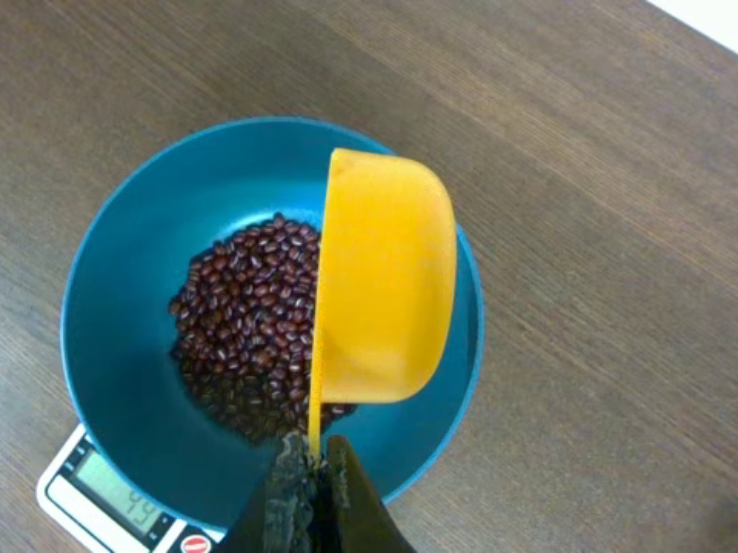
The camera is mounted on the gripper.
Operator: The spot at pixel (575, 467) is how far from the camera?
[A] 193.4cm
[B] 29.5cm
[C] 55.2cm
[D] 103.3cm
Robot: [B] 29.5cm
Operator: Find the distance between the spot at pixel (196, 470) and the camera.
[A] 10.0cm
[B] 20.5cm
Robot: [B] 20.5cm
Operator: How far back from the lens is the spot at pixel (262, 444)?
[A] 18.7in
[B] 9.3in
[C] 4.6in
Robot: [B] 9.3in
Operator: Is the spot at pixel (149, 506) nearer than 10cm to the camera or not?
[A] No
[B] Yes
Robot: [A] No
